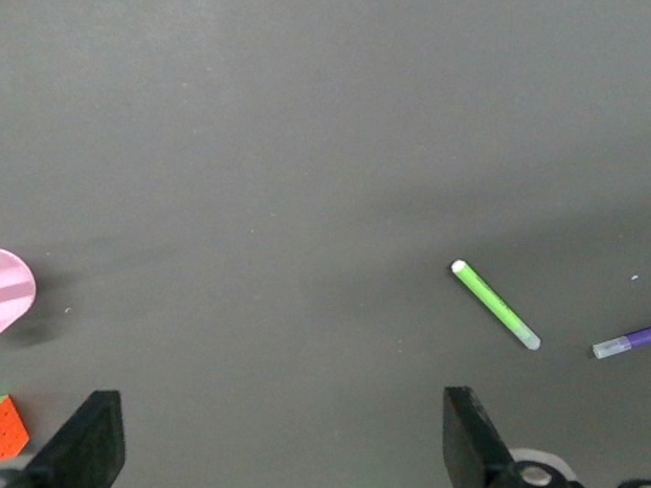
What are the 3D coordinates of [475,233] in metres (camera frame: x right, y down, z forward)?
(0.154, -0.011, 0.564)

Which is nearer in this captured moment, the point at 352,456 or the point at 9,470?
the point at 9,470

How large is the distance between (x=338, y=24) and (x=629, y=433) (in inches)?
21.82

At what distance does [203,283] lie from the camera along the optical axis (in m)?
0.57

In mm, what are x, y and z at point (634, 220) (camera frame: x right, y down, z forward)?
(318, -24, 565)

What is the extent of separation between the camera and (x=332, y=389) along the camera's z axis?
2.008 ft

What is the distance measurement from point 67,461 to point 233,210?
0.44 metres

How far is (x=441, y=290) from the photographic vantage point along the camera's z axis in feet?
1.91

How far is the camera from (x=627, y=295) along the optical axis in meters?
0.59

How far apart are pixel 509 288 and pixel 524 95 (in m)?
0.20

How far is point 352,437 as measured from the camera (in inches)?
24.82

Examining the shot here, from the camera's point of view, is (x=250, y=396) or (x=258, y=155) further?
(x=250, y=396)

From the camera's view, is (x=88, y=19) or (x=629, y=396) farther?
(x=629, y=396)

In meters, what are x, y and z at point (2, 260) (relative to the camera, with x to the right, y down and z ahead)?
(-0.321, 0.016, 0.540)

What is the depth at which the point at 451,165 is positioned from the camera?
1.782 ft

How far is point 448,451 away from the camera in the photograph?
5.79 inches

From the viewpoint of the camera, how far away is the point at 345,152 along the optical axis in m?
0.54

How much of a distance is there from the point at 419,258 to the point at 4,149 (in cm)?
42.5

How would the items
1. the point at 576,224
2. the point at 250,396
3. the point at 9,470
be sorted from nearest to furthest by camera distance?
the point at 9,470 → the point at 576,224 → the point at 250,396

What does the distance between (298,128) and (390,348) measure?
10.00 inches

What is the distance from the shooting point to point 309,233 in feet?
1.83

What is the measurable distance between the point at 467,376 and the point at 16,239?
49.6 centimetres

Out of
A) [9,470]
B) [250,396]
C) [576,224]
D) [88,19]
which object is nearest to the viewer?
[9,470]
